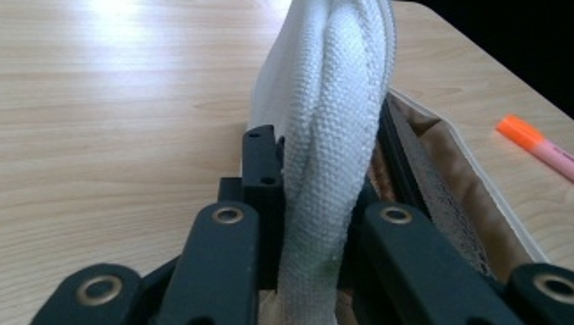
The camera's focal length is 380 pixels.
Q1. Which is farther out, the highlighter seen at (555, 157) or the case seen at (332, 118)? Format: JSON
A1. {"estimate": "highlighter"}

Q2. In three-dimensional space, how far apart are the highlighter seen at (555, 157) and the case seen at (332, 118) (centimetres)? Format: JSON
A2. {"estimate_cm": 40.2}

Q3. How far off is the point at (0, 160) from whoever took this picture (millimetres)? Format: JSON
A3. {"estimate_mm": 200}

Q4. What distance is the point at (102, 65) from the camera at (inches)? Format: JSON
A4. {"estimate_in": 11.1}

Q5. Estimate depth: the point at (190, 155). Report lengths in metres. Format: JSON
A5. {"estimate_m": 0.249}

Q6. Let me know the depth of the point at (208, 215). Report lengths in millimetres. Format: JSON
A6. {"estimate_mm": 75}

